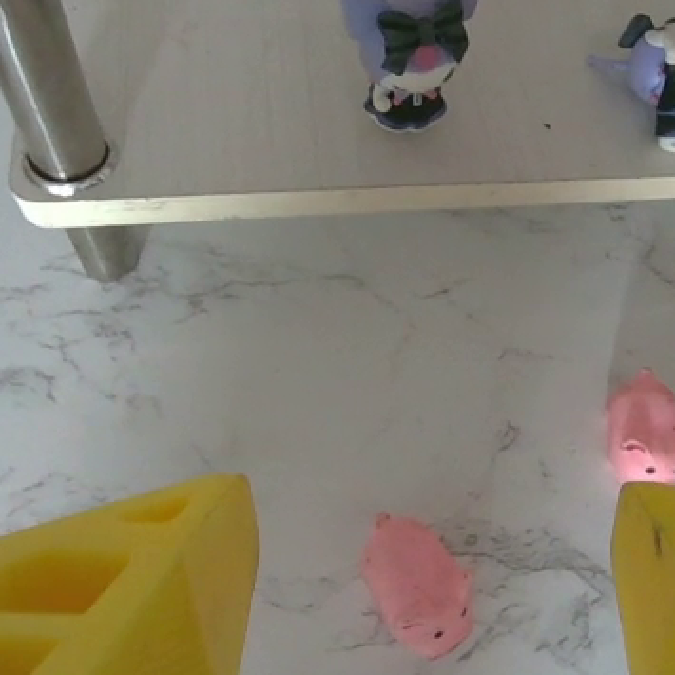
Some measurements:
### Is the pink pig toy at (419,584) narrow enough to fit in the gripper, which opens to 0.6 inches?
no

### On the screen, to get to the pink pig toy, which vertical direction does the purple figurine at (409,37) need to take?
down

